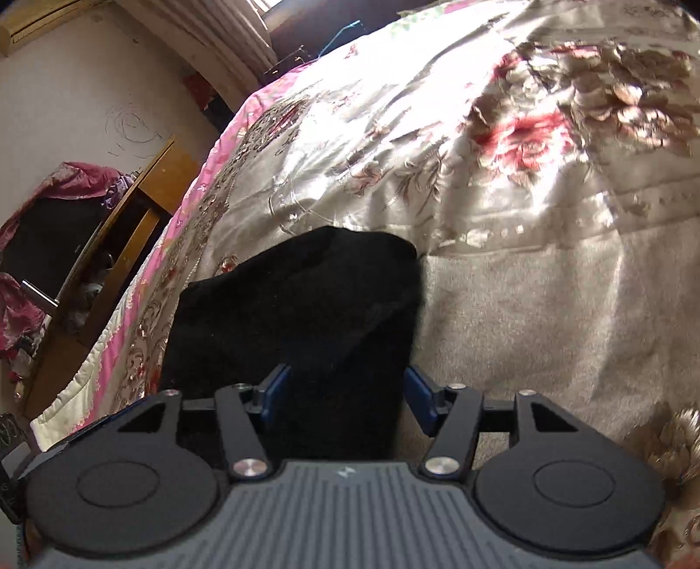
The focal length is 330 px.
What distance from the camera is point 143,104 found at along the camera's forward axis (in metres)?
1.58

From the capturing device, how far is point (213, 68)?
1.70 metres

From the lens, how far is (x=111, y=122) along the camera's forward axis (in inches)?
55.09

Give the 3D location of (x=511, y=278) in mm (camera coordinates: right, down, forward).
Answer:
(91, -4, 168)

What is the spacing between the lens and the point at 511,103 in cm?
24.3

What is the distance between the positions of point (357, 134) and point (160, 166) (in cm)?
118.9

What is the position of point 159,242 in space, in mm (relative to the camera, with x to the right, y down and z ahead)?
(-479, -109, 719)

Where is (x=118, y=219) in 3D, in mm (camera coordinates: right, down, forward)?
(-935, -273, 1061)

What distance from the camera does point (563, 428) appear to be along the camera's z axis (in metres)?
0.07

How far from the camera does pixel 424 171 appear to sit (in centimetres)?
26.0

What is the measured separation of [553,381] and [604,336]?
0.03m

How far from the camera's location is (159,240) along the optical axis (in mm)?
726

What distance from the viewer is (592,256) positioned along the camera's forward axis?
0.466 ft

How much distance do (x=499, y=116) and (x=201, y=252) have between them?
1.434 ft

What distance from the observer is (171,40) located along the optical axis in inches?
59.93

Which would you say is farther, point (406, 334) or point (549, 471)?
point (406, 334)

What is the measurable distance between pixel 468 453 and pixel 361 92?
1.832ft

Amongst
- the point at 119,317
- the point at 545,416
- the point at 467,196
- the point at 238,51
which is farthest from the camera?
the point at 238,51

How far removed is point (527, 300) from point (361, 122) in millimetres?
354

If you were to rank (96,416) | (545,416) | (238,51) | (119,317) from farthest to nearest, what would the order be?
(238,51) → (119,317) → (96,416) → (545,416)

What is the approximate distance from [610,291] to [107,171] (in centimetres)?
184.0

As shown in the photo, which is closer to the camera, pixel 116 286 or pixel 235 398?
pixel 235 398
